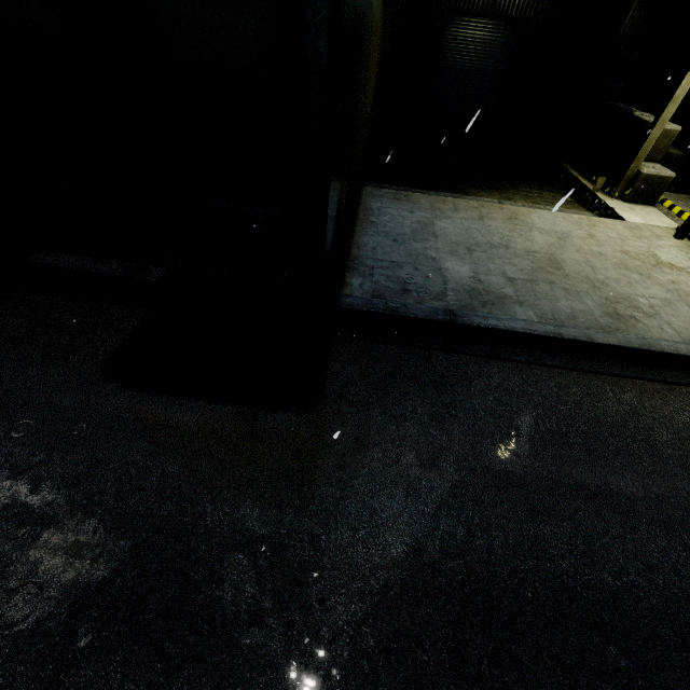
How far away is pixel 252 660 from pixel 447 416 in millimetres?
3031

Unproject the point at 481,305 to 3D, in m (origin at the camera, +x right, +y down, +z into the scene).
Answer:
(2.25, -0.65, 5.70)

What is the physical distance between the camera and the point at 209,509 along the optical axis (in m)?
3.31

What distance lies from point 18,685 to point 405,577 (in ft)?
9.47

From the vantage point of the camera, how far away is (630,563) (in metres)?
3.30

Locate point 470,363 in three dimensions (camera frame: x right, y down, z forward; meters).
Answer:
(1.84, 0.28, 5.07)

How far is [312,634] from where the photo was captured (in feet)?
8.91

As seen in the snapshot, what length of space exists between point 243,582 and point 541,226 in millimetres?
9134

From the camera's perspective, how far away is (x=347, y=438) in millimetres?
3998

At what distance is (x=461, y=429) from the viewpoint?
4.23 m

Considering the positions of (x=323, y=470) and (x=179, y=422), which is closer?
(x=323, y=470)

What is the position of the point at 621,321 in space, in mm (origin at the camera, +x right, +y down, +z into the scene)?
(4587, -384, 5723)

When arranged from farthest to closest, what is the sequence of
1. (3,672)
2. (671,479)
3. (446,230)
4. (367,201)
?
1. (367,201)
2. (446,230)
3. (671,479)
4. (3,672)

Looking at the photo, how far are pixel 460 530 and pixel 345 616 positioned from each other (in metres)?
1.32

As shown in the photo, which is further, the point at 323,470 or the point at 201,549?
the point at 323,470

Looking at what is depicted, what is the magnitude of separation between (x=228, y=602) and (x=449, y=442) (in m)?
2.69

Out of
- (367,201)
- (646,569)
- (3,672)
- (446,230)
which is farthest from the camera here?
(367,201)

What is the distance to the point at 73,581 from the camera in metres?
2.82

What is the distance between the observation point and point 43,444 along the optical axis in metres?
3.62

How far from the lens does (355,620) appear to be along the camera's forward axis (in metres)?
2.80

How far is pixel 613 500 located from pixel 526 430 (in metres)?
1.06

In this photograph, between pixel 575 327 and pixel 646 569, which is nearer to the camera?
pixel 646 569

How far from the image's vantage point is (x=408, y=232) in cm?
742
